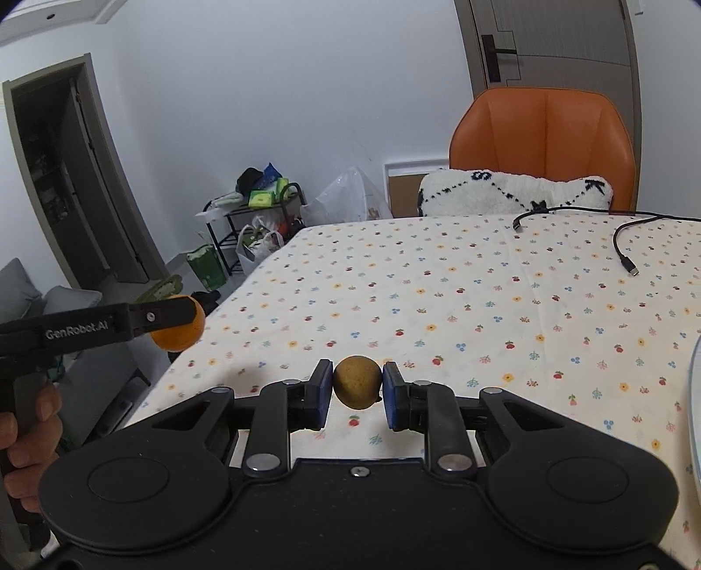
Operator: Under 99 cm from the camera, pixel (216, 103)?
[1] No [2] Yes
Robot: [1]
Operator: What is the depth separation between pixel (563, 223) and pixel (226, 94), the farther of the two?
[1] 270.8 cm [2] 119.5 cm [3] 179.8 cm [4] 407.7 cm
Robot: [2]
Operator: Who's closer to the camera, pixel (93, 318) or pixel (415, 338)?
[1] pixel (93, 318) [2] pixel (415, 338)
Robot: [1]
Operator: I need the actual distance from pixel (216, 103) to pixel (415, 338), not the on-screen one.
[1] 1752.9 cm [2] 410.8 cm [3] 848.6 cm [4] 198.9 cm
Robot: [4]
